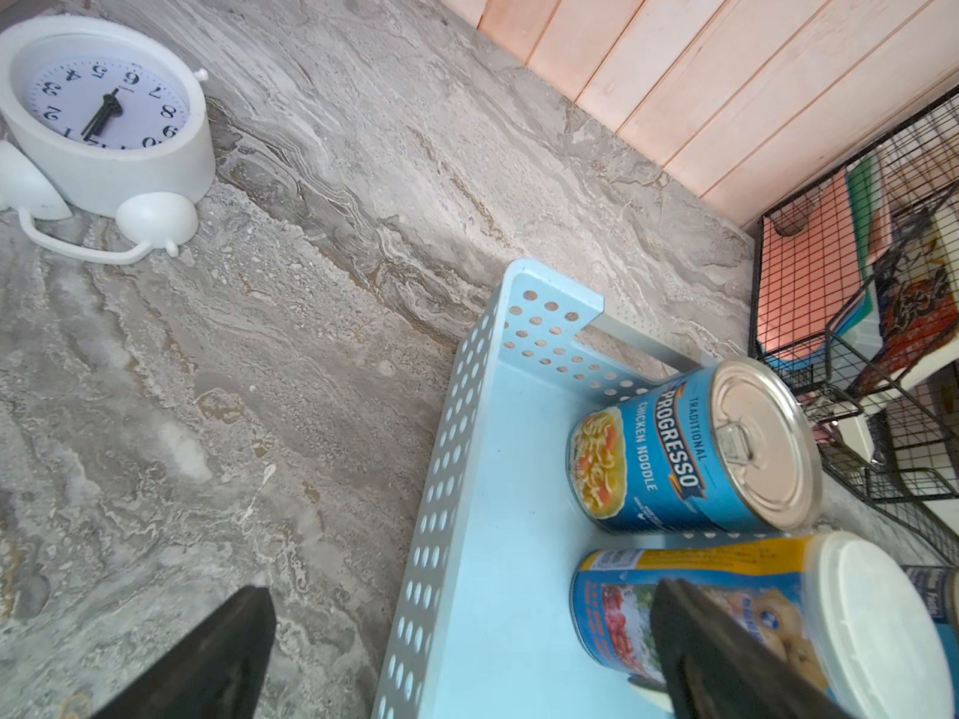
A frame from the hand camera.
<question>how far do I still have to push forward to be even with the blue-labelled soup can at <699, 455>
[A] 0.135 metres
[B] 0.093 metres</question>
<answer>B</answer>
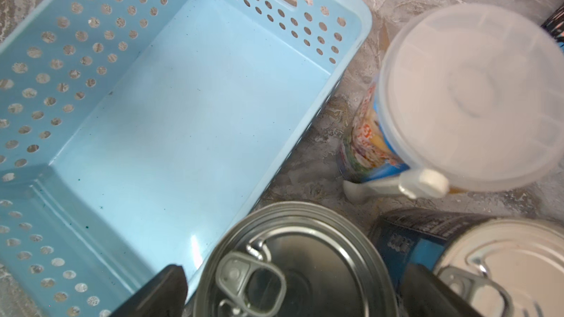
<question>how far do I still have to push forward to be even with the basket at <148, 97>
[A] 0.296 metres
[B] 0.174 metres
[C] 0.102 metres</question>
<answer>B</answer>
